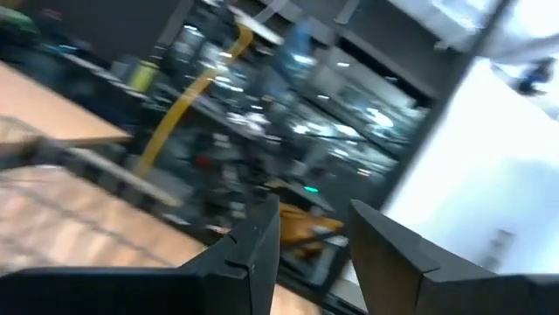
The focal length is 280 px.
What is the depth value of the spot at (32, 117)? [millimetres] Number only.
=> 856
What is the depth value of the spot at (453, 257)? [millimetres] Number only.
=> 60
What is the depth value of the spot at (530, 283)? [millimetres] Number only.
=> 34
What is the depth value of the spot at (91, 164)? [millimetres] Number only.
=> 731
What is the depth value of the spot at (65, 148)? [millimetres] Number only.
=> 726
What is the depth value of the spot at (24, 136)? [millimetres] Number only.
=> 710
